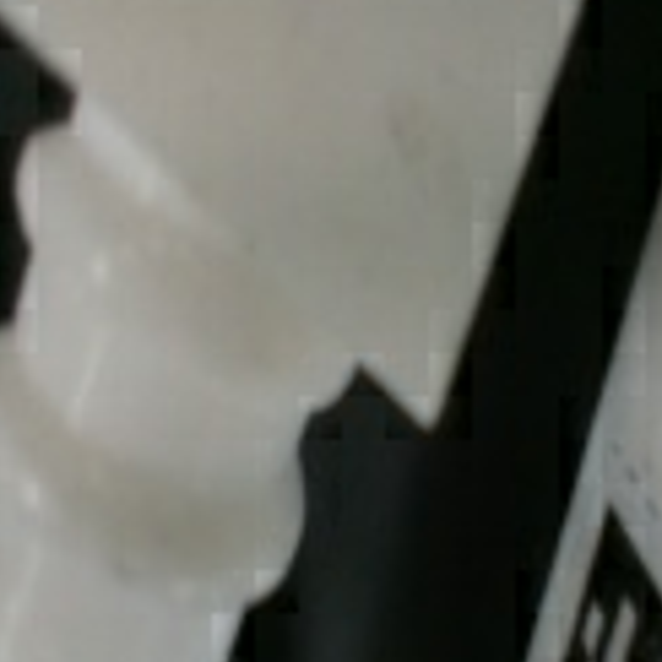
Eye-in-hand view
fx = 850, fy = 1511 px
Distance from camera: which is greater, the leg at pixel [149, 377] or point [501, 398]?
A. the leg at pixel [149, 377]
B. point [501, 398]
B.
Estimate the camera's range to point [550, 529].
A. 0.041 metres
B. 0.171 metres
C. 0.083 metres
C.
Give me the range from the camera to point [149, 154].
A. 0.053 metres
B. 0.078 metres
A.
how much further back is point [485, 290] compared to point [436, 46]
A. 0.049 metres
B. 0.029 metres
B.
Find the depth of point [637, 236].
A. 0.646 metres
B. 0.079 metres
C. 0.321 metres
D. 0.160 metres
B.
